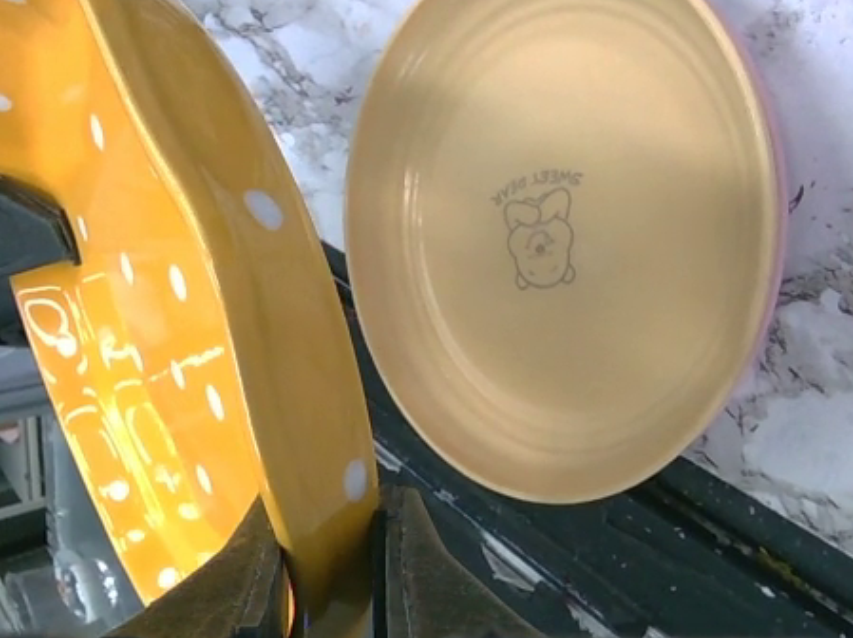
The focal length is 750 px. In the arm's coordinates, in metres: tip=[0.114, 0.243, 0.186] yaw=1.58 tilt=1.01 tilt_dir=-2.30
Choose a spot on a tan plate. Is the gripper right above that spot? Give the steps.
Tan plate: pixel (565, 183)
Spot straight below the gripper: (702, 388)
Error right in the image ≈ -0.064 m
Error up in the image ≈ 0.065 m
Image right, in the arm's axes = (cos(yaw), sin(yaw)) = (cos(1.58), sin(1.58)) = (-0.009, 1.000)
Image up, in the arm's axes = (-sin(yaw), cos(yaw)) = (-1.000, -0.009)
Move = error right × image right + error up × image up = -0.064 × (-0.009, 1.000) + 0.065 × (-1.000, -0.009) = (-0.064, -0.065) m
Goal = tip + move = (0.114, 0.243) + (-0.064, -0.065) = (0.050, 0.178) m
Length of the move = √((-0.064)² + (-0.065)²) = 0.091 m
Lined up (within 0.02 m)? 0.091 ≥ 0.02, so no
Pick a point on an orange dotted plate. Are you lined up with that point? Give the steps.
Orange dotted plate: pixel (192, 348)
Spot straight below the gripper: (702, 388)
Error right in the image ≈ -0.080 m
Error up in the image ≈ 0.020 m
Image right, in the arm's axes = (cos(yaw), sin(yaw)) = (cos(1.58), sin(1.58)) = (-0.009, 1.000)
Image up, in the arm's axes = (-sin(yaw), cos(yaw)) = (-1.000, -0.009)
Move = error right × image right + error up × image up = -0.080 × (-0.009, 1.000) + 0.020 × (-1.000, -0.009) = (-0.019, -0.080) m
Goal = tip + move = (0.114, 0.243) + (-0.019, -0.080) = (0.095, 0.163) m
Length of the move = √((-0.019)² + (-0.080)²) = 0.082 m
Lined up (within 0.02 m)? 0.082 ≥ 0.02, so no
